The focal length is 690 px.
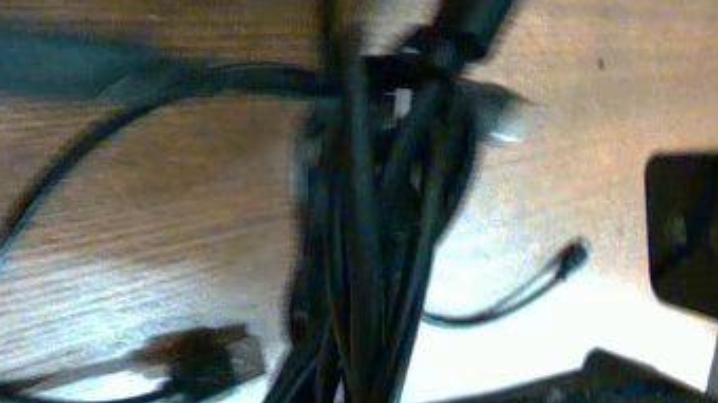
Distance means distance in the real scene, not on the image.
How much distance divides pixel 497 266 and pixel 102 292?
0.173m

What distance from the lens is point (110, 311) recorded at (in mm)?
162

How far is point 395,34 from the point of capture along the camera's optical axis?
19.7 cm

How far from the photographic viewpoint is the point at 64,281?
0.496 ft

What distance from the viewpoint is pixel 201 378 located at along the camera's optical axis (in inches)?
7.42

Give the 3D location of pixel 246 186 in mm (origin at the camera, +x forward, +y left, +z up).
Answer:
(178, 29, 4)

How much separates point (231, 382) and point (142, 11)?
106 mm

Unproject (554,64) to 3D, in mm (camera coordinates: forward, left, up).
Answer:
(264, -76, 53)

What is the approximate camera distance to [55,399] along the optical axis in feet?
0.525

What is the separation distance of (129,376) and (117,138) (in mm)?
62

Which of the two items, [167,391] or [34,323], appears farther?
[167,391]

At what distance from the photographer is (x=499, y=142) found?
0.255 meters

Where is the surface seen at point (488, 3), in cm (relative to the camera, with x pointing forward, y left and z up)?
(16.5, -3.1, 4.8)

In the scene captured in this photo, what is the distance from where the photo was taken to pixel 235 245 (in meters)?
0.182

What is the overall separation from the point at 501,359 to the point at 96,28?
0.796 ft

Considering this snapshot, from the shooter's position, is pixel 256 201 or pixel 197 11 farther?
pixel 256 201

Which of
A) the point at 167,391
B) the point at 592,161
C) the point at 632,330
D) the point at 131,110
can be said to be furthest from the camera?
the point at 632,330

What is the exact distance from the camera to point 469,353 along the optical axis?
0.297 m

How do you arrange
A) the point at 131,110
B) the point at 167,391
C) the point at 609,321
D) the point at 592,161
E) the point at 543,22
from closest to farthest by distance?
the point at 131,110
the point at 167,391
the point at 543,22
the point at 592,161
the point at 609,321

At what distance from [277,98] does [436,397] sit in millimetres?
166

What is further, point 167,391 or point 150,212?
point 167,391

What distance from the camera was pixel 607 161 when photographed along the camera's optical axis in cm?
32.8
